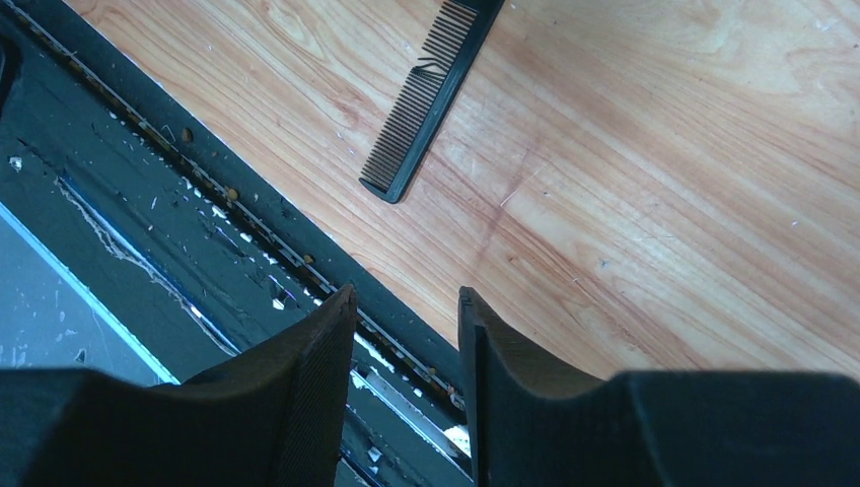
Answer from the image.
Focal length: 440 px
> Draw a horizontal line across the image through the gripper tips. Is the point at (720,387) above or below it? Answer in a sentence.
In the image, the point at (720,387) is below the gripper tips.
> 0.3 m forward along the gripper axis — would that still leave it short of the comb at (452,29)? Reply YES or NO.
NO
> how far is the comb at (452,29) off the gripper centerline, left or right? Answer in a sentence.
Laterally, the comb at (452,29) lies away from the gripper tips by 0.017 m right.
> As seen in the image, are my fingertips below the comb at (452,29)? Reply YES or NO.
YES.
